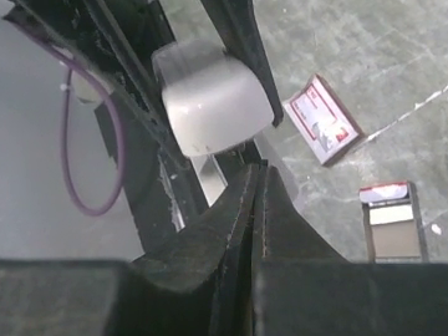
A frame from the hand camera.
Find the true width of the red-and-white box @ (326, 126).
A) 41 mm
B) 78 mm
A
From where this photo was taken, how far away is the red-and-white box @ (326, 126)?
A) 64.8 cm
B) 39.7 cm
B
